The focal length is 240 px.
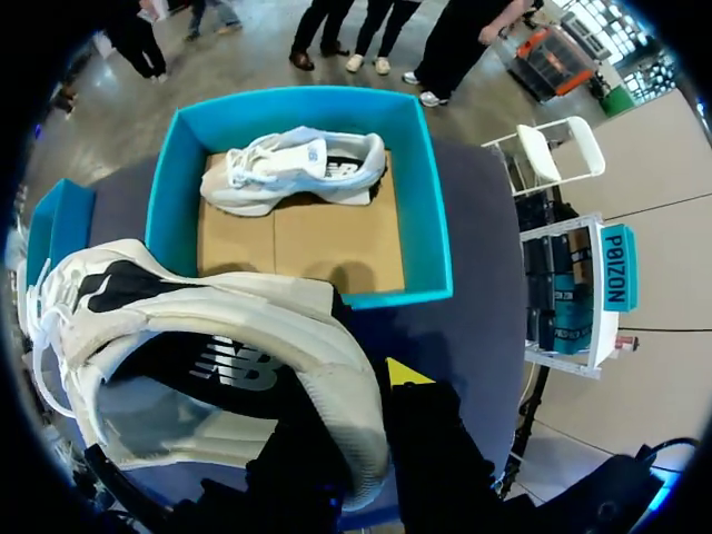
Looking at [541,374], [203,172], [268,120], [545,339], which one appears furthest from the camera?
[541,374]

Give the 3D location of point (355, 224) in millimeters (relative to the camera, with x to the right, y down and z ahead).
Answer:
(-26, -81, 380)

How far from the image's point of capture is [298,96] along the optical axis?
0.246 meters

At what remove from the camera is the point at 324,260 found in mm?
365

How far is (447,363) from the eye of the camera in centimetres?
41.0

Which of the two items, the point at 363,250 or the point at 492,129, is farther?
the point at 492,129

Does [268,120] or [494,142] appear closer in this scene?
[268,120]

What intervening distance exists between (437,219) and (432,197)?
3.1 cm

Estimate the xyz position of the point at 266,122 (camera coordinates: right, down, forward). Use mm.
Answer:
(-164, -236, 285)

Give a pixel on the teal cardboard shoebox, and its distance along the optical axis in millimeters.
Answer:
(428, 223), 294 millimeters

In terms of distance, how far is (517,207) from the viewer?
1.344 meters

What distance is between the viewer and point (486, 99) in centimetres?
152.4

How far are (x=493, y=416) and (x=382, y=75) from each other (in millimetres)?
1962

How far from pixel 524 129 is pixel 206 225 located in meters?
1.640

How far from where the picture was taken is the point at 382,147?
27.3 cm

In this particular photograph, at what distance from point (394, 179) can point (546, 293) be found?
1236 mm

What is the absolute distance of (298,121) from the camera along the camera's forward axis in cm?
29.9

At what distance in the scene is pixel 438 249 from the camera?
0.908ft
